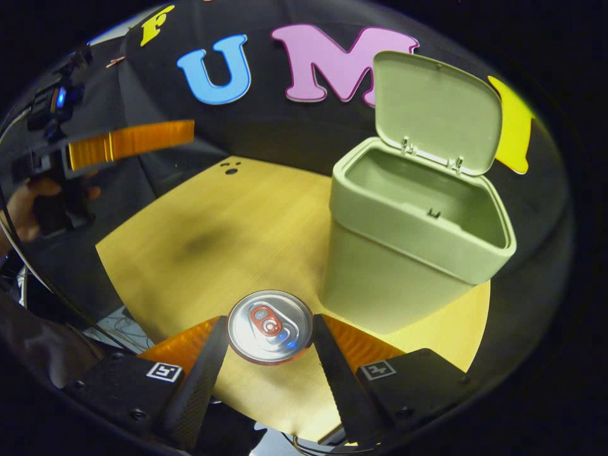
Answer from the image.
The pale green bin at (x=401, y=247) and the wooden table at (x=230, y=234) differ in depth, and the closer of them is the pale green bin.
As the crow flies, the pale green bin at (x=401, y=247) to the wooden table at (x=230, y=234) is 42.5 centimeters.
Relative to the camera, the surface at (x=354, y=238) sits at a depth of 19.4 centimeters.
